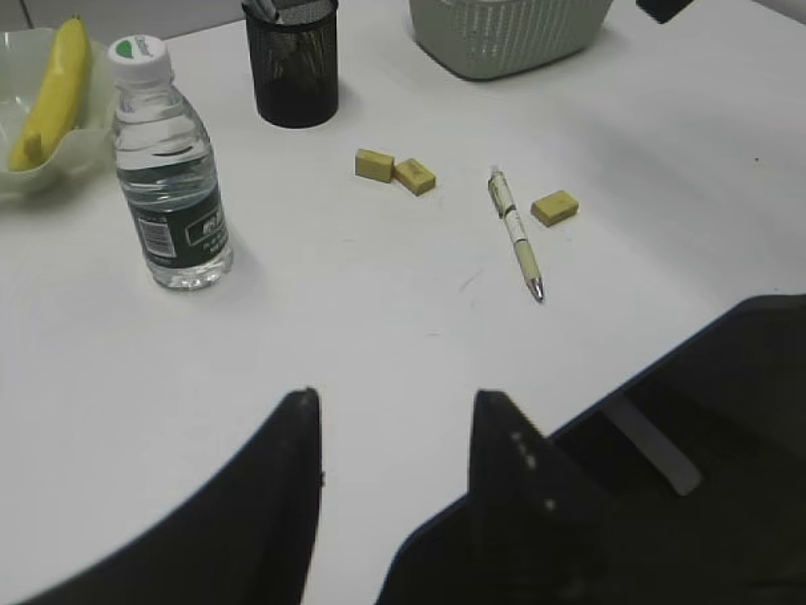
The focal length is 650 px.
Starting at the yellow-tan eraser block at column 556, row 206 and applying the offset to the bottle at column 162, row 146 twice, on which side of the bottle at column 162, row 146 do you land, right or left?

left

In a swap of the bottle at column 162, row 146 and the yellow-tan eraser block at column 556, row 206, is the yellow-tan eraser block at column 556, row 206's trip across the image toward the right or left?

left

Towing the white cap at column 138, row 59 and the yellow-tan eraser block at column 556, row 206 away from the lens together, is the yellow-tan eraser block at column 556, row 206 the trailing one?

no

